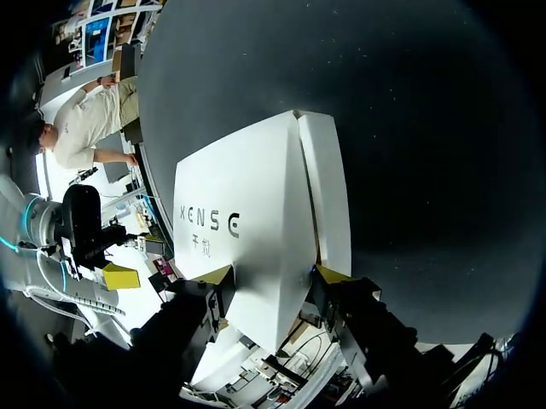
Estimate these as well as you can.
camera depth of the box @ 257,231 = 10.2 cm
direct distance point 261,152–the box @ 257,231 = 4.5 cm
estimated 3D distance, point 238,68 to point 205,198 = 12.9 cm
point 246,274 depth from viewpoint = 10.8 cm
